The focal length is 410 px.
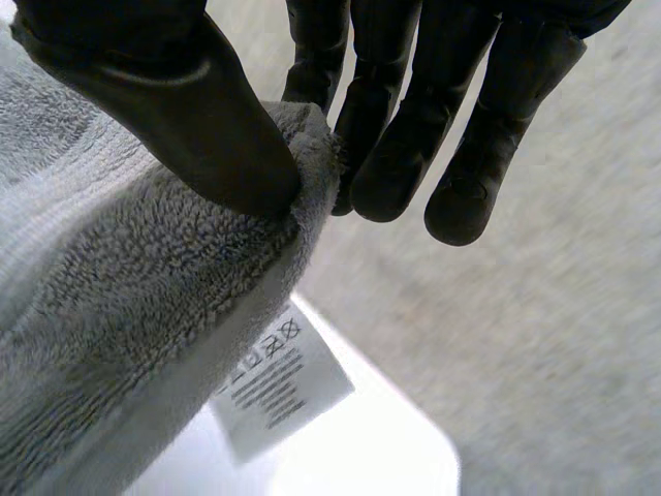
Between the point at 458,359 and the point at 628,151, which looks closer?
the point at 628,151

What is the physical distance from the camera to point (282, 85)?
704 millimetres

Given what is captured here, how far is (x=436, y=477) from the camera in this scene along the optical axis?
0.618 meters

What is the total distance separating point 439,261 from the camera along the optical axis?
66.7 cm

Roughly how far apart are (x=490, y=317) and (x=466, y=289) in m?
0.058

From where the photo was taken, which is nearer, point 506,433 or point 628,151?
point 628,151

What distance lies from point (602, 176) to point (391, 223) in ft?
1.006

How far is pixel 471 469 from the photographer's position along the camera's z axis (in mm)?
720

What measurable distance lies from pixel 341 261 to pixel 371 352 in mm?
176

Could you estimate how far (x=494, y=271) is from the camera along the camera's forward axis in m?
0.639

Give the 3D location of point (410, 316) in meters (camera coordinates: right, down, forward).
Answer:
(0.144, 0.124, 0.703)

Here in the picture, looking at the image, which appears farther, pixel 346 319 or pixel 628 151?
pixel 346 319

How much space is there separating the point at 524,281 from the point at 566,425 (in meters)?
0.247

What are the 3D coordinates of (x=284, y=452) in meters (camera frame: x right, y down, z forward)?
(-0.050, 0.243, 0.474)

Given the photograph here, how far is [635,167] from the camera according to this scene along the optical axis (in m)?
0.545

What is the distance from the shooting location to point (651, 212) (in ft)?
1.799

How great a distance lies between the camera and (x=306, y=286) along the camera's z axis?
76.5 centimetres
